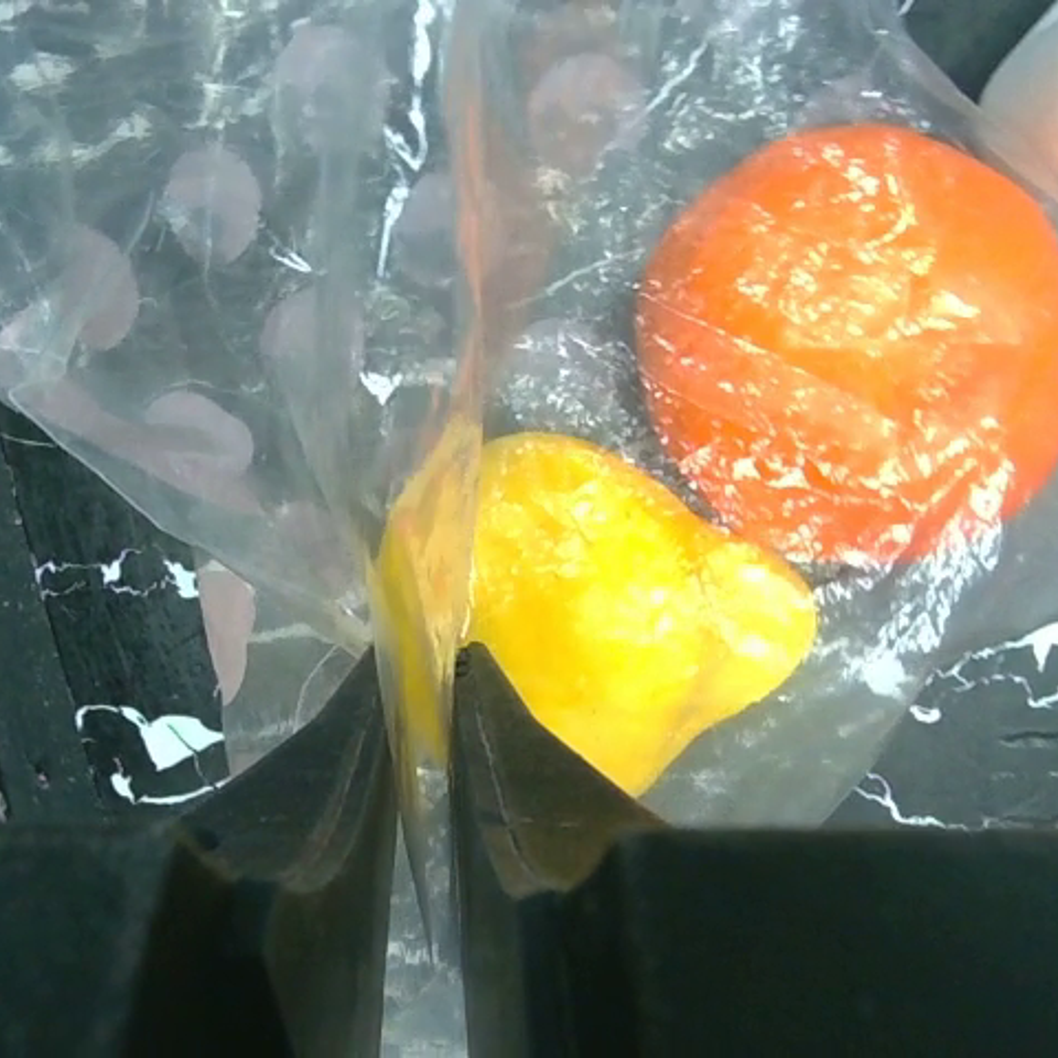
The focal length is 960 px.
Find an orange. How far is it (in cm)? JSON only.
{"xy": [858, 318], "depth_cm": 16.6}
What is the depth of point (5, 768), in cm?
25.7
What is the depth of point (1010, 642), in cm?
21.7
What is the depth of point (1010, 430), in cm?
16.1
